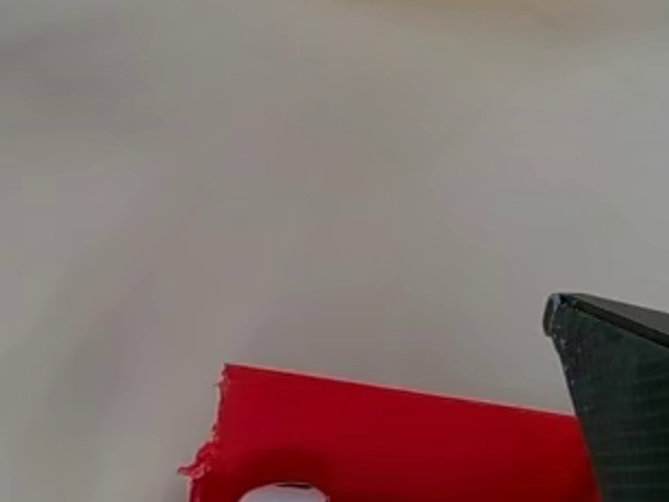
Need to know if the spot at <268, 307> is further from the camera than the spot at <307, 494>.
yes
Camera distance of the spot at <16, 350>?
19.6 cm
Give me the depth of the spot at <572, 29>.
39.9 cm
